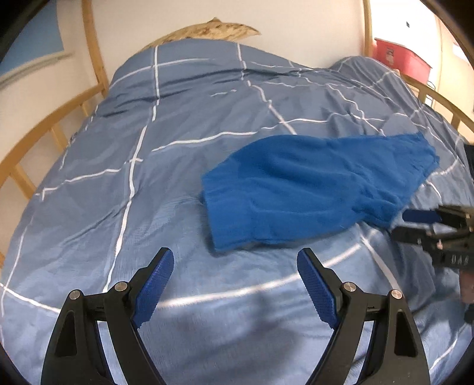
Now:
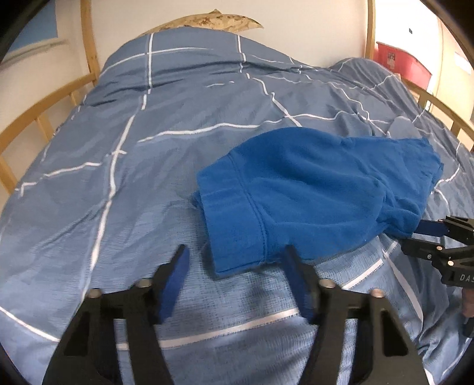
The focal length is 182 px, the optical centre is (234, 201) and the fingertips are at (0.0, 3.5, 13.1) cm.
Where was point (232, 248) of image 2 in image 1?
[226, 232]
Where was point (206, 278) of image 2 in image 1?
[208, 255]
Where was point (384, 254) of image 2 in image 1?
[362, 239]
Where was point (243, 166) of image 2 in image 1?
[238, 169]
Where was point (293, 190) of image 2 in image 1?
[277, 187]
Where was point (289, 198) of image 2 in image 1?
[273, 193]
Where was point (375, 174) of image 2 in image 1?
[359, 170]
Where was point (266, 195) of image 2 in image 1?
[254, 191]
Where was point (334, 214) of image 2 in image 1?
[310, 205]
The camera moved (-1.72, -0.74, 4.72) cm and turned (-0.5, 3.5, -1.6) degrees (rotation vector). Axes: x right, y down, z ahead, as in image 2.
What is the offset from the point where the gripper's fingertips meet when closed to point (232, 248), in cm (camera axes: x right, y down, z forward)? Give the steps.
Same point in image 1: (226, 232)
Lens distortion: small
With the camera's turn undone = (226, 232) rotated by (0.5, -3.5, 1.6) degrees = (214, 230)
Shift in x = 214 - 232 = -18 px
Pixels from centre = 214 - 234 = -20 px
Depth = (focal length * move right - pixels from centre * move ahead) / shift = (182 * (-1.72) - (-20) * 4.72) / (-18) = (-313.04 - (-94.4)) / (-18) = -218.64 / (-18) = 12.1 cm
Right of the camera = (x - centre x) * depth / focal length = (232 - 234) * 12.1 / 182 = -0.1 cm
Down from the camera = (y - centre y) * depth / focal length = (248 - 201) * 12.1 / 182 = 3.1 cm
Offset = (right, down, depth) - fingertips = (-0.1, 3.1, 12.1) - (0.0, 3.5, 13.1) = (-0.1, -0.4, -1.0) cm
Between the fingers? yes
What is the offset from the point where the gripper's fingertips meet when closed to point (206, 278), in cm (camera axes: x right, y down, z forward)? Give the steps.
Same point in image 1: (208, 255)
Lens distortion: too large to triangulate
Depth by eye ~ 13.8 cm
Right of the camera ~ -2.3 cm
Down from the camera ~ 6.3 cm
Offset = (right, down, depth) - fingertips = (-2.3, 6.3, 13.8) - (0.0, 3.5, 13.1) = (-2.3, 2.8, 0.7) cm
Between the fingers? no
